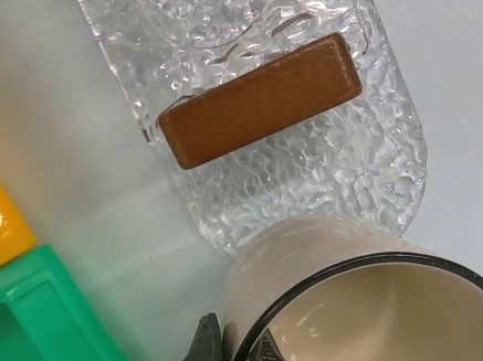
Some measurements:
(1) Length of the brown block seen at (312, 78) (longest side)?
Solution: 6.0 centimetres.
